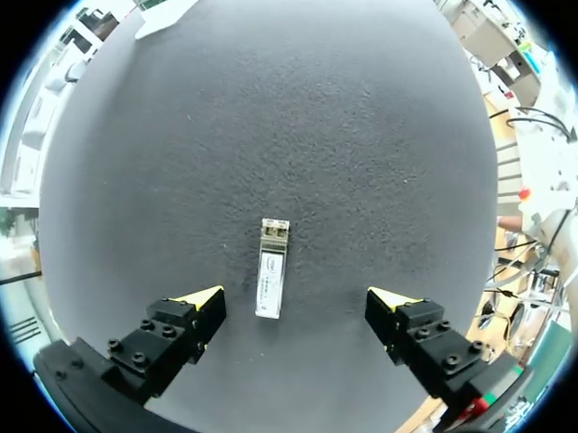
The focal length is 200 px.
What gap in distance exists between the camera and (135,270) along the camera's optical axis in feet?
0.350

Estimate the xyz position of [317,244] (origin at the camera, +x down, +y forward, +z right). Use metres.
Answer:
(0.015, 0.104, 0.015)

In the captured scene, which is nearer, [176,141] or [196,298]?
[196,298]

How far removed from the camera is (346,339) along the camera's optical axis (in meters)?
0.101

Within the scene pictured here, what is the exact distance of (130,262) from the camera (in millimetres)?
107

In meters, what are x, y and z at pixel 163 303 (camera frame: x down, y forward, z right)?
(0.039, 0.070, -0.058)

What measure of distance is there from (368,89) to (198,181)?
0.127 m

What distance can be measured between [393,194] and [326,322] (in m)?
0.086

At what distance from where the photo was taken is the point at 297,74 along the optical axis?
108 mm

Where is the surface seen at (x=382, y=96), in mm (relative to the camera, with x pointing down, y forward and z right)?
(-84, 106, 64)

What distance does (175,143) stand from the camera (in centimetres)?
10.9

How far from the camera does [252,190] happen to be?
0.348ft

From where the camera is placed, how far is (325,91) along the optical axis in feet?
0.350

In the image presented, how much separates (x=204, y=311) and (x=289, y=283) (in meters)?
0.048

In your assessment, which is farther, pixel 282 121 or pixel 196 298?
pixel 282 121

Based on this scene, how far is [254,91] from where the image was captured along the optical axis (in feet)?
0.355

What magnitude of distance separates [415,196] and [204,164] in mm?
131

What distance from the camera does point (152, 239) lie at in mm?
107

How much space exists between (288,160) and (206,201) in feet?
0.173

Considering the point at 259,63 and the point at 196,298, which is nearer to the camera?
the point at 196,298

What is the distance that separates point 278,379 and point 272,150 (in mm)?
150
